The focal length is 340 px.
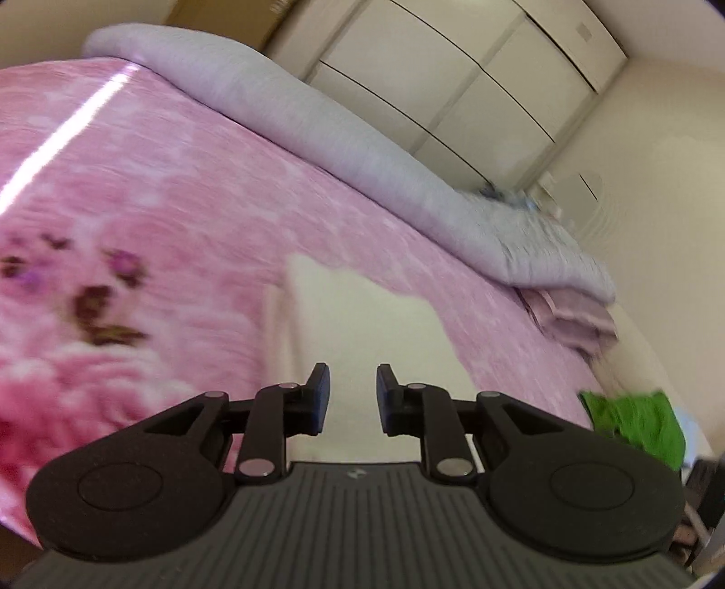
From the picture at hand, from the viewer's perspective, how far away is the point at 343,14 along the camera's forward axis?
4.882ft

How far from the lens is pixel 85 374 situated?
0.517ft

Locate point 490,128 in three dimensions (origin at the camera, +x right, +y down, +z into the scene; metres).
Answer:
(0.964, -1.162, 2.022)

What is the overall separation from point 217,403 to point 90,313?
7.26 inches

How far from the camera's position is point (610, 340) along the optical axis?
3.563ft

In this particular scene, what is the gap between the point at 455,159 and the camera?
2.16 m

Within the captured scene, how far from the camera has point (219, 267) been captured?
1.086 ft

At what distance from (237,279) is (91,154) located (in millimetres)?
272

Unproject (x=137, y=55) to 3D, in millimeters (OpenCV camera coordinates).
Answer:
(-551, -605, 555)

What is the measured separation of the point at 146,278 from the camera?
25.1 cm

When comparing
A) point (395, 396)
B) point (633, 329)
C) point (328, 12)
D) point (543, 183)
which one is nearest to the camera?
point (395, 396)

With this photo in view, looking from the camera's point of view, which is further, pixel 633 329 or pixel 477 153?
pixel 477 153

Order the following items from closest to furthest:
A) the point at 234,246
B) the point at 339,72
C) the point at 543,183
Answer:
the point at 234,246 < the point at 339,72 < the point at 543,183

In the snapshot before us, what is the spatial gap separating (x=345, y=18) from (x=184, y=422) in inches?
86.84

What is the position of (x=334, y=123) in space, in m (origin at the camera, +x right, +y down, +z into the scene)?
(-0.049, -0.434, 0.775)

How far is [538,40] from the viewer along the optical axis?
158.2 cm

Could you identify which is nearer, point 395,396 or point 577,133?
point 395,396

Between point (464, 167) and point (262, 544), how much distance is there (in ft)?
8.19

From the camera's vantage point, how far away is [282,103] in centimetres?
70.8

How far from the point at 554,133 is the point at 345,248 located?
2427 millimetres

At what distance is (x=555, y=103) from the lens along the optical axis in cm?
187.5

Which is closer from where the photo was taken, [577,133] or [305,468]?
[305,468]

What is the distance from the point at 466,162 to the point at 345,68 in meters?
1.07
